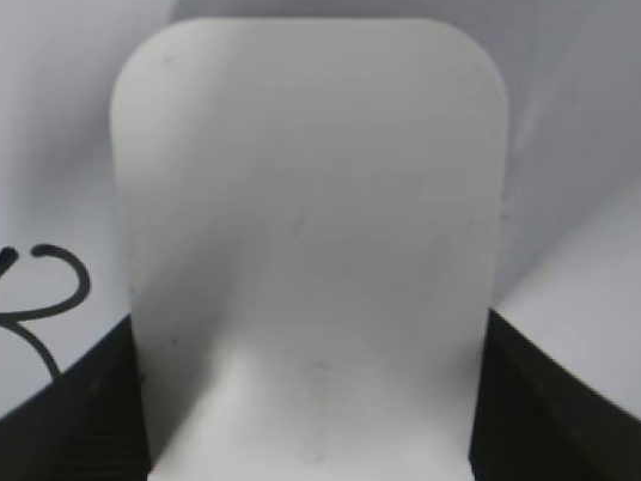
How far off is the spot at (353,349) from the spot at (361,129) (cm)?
4.0 cm
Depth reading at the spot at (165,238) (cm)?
9.8 cm
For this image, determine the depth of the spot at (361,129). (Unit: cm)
9.3 cm
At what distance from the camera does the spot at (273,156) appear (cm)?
9.4 cm
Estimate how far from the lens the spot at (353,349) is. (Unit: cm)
10.6 cm
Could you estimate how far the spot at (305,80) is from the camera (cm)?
9.0 cm
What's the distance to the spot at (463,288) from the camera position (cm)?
10.3 cm
